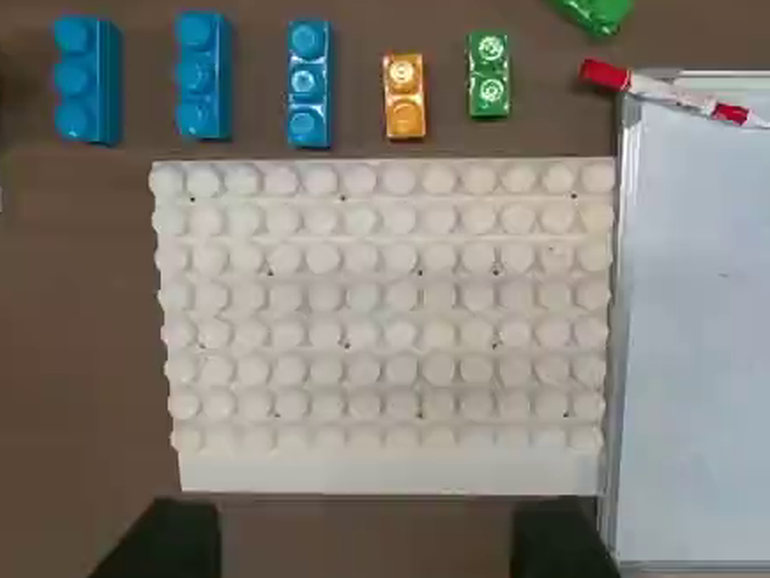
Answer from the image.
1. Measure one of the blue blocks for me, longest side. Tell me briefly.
About 3.6 inches.
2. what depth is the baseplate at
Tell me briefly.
Roughly 22.4 inches.
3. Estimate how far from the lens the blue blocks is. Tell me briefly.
20.3 inches or so.
